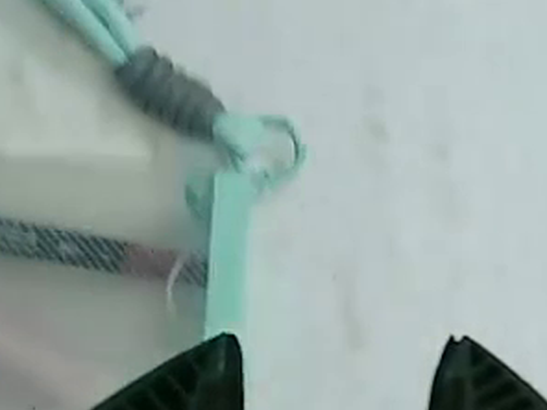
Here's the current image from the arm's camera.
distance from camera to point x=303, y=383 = 26.8 centimeters
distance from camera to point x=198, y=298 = 27.2 centimeters
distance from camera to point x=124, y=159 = 28.3 centimeters
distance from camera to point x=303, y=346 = 27.1 centimeters
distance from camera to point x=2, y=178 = 27.6 centimeters
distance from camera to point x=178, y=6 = 30.4 centimeters
